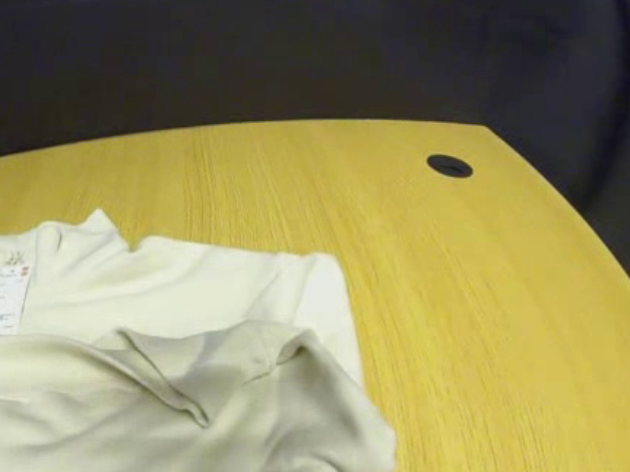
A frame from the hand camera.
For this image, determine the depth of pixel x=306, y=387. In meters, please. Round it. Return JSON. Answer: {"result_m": 0.27}
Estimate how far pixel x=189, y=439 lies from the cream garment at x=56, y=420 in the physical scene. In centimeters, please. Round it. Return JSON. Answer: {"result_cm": 9}
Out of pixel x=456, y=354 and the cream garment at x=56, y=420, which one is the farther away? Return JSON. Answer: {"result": "pixel x=456, y=354"}
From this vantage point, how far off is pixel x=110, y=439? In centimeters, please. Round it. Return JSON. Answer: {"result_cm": 22}
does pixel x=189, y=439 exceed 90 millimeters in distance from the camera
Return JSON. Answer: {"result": true}
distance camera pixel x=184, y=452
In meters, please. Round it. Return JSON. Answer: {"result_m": 0.22}
